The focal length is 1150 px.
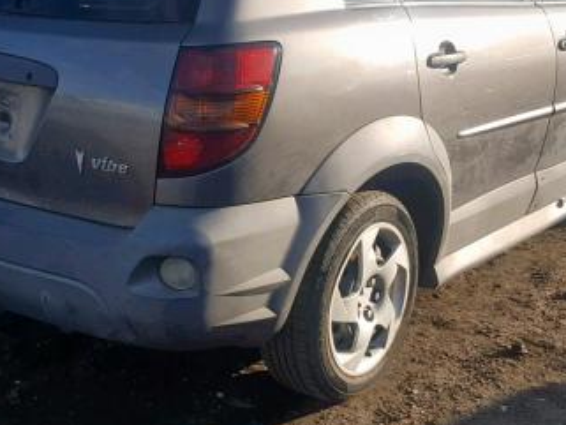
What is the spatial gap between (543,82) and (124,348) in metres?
1.95

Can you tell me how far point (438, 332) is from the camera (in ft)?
15.1

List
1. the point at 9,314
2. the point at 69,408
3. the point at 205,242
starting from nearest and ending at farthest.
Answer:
the point at 205,242
the point at 69,408
the point at 9,314

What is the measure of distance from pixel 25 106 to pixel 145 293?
0.67 meters

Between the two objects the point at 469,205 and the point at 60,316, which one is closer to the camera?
the point at 60,316

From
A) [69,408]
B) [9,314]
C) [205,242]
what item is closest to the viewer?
[205,242]

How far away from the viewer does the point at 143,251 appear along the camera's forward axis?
321 centimetres

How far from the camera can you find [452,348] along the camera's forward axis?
4.46m

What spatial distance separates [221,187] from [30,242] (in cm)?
60

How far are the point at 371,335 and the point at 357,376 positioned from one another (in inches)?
5.9

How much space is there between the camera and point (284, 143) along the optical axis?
3347 mm

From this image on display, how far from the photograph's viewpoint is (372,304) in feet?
13.0

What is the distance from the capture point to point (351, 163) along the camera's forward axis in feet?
11.7

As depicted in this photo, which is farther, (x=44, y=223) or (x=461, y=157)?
(x=461, y=157)

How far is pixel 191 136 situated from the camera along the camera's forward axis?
10.5 ft

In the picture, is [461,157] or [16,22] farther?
[461,157]

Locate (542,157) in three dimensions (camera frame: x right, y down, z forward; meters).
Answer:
(1.07, -0.23, 4.78)

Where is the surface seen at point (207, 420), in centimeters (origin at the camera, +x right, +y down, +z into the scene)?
(-25, 69, 382)

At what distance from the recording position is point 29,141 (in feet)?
11.0

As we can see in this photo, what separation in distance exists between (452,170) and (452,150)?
0.24 feet

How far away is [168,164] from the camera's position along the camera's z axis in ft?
10.5

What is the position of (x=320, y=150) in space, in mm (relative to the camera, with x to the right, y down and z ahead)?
(112, -187, 3474)

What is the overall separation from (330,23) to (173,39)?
0.55 meters
